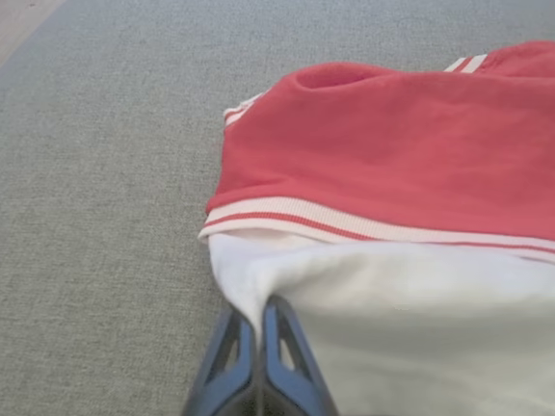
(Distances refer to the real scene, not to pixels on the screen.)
**If I drew a straight line from the spot at pixel <460, 274> to the spot at pixel <550, 110>, how long would it be? Reply in plain English.**
The spot at pixel <460, 274> and the spot at pixel <550, 110> are 110 millimeters apart.

**How far from the camera would you say the spot at pixel <550, 110> is? Reply in plain English.**
The camera is separated from the spot at pixel <550, 110> by 197 millimeters.

**Measure the spot at pixel <277, 151> to the spot at pixel <273, 47>, straight line. Reply in plain English.**
The spot at pixel <277, 151> and the spot at pixel <273, 47> sit about 125 millimeters from each other.

**What's the 3D distance the spot at pixel <139, 280> to the spot at pixel <76, 160>? Reply in plain English.**
The Euclidean distance from the spot at pixel <139, 280> to the spot at pixel <76, 160> measures 82 millimeters.

**Which is more close to camera, the spot at pixel <273, 47> or the spot at pixel <277, 151>? Reply in plain English.**
Between the spot at pixel <277, 151> and the spot at pixel <273, 47>, the nearer to the camera turns out to be the spot at pixel <277, 151>.

**Need to know if the spot at pixel <76, 160> is further from the camera than the spot at pixel <460, 274>. Write 1 for yes and 0 for no.**
1

